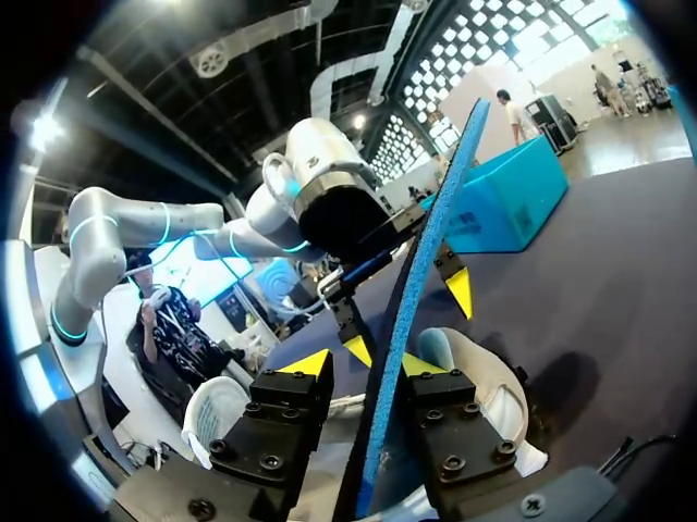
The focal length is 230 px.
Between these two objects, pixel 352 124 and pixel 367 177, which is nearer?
pixel 367 177

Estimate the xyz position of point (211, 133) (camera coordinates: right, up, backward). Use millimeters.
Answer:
(-3663, 3238, -3905)

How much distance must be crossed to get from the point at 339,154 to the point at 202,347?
4.636ft

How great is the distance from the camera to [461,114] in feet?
15.095

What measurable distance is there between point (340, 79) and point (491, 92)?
3867 mm

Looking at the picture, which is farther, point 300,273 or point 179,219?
point 300,273

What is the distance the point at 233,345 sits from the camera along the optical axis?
3.525m

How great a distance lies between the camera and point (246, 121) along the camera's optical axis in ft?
14.191

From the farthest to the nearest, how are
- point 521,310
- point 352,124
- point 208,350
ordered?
point 352,124, point 208,350, point 521,310

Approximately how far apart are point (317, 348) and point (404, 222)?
17.70 inches

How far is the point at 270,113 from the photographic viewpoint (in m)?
4.575

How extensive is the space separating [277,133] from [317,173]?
6.745 meters

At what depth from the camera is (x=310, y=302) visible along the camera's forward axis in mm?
2478

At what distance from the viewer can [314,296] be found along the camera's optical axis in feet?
8.061

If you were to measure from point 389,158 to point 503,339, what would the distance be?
854.7 cm

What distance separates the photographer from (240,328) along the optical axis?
14.297ft

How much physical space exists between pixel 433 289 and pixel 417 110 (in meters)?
7.408

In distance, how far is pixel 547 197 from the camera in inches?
13.29

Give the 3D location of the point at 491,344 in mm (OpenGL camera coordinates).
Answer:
(140, -84, -215)

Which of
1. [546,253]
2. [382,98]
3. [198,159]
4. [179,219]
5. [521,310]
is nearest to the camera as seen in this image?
[521,310]

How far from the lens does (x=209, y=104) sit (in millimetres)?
3145

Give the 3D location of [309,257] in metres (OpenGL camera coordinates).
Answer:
(-0.098, 0.019, -0.409)

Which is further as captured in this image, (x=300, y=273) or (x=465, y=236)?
(x=300, y=273)
